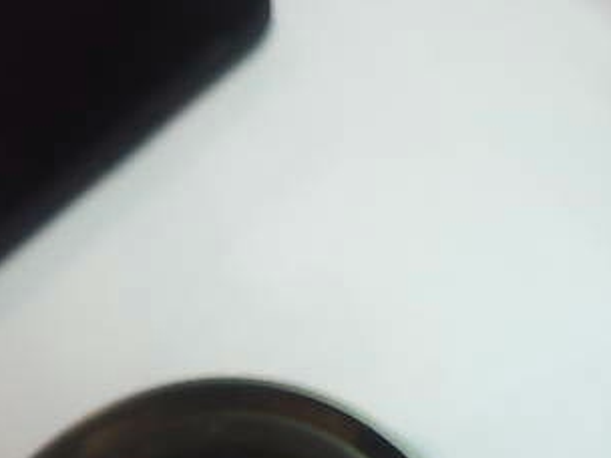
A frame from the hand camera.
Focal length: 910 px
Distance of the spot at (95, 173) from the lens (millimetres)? 211 mm.
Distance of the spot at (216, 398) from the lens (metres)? 0.095 m.
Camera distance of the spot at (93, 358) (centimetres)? 19.3 cm.
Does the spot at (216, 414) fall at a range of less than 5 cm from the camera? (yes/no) No.
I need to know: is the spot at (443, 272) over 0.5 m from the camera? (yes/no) No.
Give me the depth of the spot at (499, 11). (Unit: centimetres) 24.5 cm.
